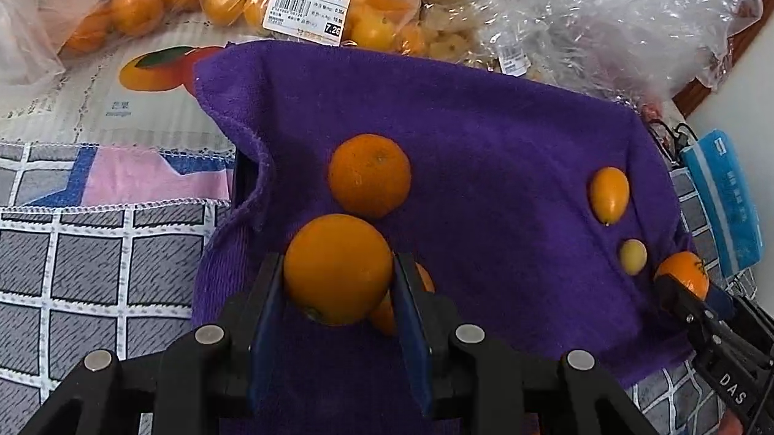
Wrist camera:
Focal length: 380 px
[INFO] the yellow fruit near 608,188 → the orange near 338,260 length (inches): 9
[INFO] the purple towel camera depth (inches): 8
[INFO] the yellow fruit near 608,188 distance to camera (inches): 8
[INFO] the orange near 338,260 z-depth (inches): 4
